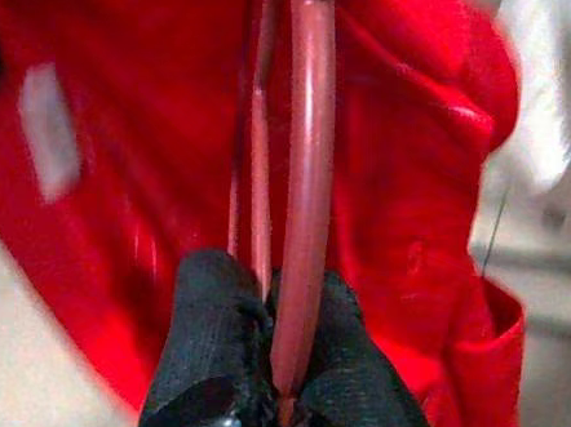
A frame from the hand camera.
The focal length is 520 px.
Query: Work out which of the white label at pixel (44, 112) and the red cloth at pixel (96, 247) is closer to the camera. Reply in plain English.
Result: Checking the white label at pixel (44, 112) against the red cloth at pixel (96, 247), the one with less depth is the white label.
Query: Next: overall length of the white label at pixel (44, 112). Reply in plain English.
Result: At its longest, the white label at pixel (44, 112) measures roughly 0.039 m.
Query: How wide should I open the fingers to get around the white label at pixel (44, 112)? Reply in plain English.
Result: The real-world width of the white label at pixel (44, 112) is close to 0.014 m.
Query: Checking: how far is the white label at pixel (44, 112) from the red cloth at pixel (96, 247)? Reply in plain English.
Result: The estimated distance from the red cloth at pixel (96, 247) to the white label at pixel (44, 112) is 0.049 m.
